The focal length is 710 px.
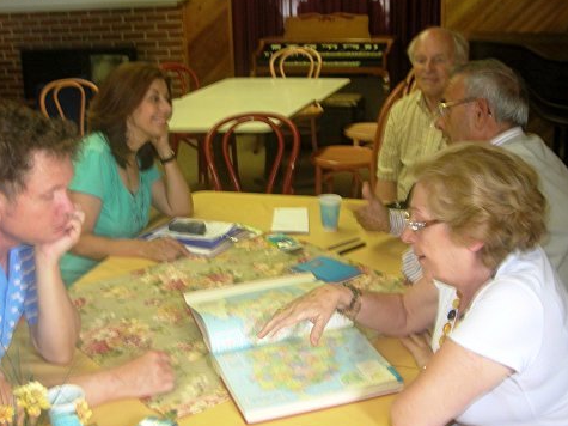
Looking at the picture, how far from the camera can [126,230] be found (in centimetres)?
219

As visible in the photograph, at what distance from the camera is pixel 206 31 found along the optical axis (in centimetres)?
675

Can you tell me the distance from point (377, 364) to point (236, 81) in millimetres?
4109

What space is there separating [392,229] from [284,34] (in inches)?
189

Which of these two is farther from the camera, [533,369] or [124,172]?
[124,172]

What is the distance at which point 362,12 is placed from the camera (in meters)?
6.36

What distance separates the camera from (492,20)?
6.01 meters

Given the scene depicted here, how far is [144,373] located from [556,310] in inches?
28.5

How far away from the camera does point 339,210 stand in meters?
2.12

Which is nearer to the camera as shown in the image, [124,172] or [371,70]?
[124,172]

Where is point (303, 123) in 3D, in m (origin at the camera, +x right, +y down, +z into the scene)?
(0.15, -0.72, 5.74)

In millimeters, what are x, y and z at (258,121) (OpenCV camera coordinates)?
(-119, -435, 3382)

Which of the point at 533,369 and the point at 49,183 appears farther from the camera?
the point at 49,183

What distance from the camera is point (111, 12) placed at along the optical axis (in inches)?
270

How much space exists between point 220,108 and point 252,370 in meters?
2.92

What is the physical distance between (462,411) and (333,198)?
1040mm

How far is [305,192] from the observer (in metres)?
5.04

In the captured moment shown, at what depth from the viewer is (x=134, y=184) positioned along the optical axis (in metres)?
2.29

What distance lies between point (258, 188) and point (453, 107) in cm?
296

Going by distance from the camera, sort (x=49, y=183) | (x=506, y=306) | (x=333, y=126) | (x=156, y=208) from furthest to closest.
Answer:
1. (x=333, y=126)
2. (x=156, y=208)
3. (x=49, y=183)
4. (x=506, y=306)

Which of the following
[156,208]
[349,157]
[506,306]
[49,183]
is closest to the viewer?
[506,306]

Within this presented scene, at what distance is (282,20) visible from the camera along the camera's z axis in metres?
6.58

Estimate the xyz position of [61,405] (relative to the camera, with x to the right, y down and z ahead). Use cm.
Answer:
(-34, 30, 111)
